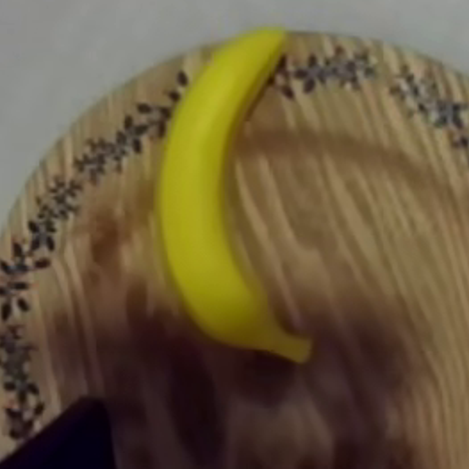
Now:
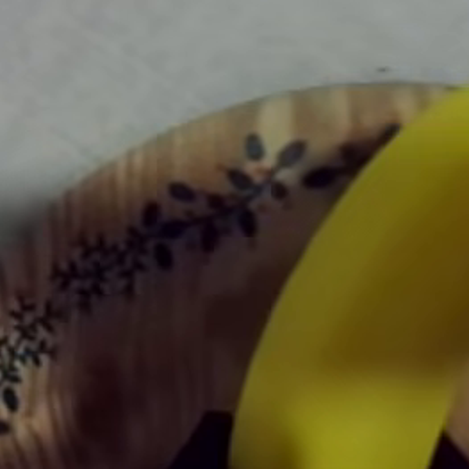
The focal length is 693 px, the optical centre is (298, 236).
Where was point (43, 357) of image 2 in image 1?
[70, 214]
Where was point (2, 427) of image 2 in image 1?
[45, 262]
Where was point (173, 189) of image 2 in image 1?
[139, 107]
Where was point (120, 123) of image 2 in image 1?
[111, 79]
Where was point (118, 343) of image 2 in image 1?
[113, 200]
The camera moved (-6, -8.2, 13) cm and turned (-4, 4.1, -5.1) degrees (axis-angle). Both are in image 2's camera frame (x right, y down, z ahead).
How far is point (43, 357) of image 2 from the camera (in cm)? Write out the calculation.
In image 1: (70, 214)
Lens distortion: too large to triangulate
Depth by eye ~ 19.9 cm
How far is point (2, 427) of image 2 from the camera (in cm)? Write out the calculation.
In image 1: (45, 262)
Lens distortion: too large to triangulate
Depth by eye ~ 20.0 cm
